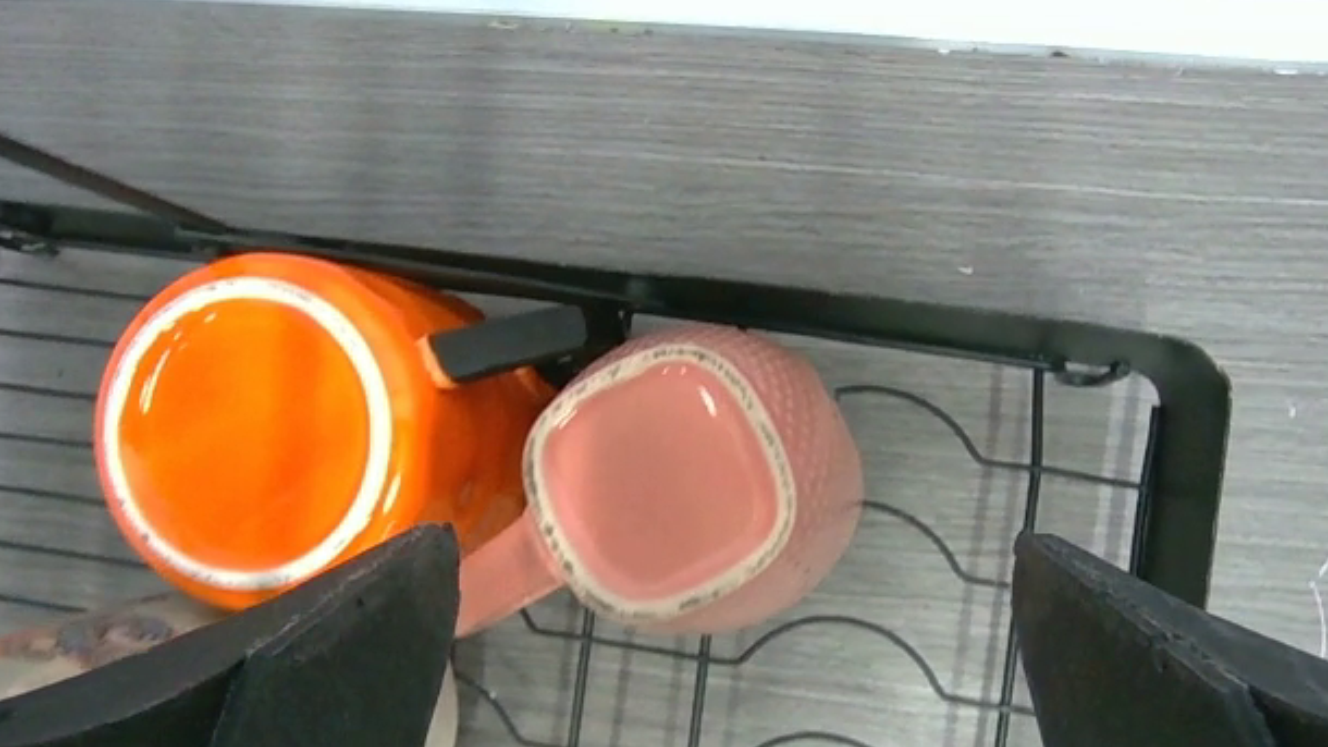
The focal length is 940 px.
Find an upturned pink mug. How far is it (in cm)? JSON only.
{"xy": [684, 478], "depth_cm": 17.9}
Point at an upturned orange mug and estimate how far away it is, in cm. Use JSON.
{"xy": [251, 423], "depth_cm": 21.1}
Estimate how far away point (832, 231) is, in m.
0.307
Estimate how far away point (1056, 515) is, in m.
0.296
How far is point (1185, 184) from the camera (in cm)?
29.6
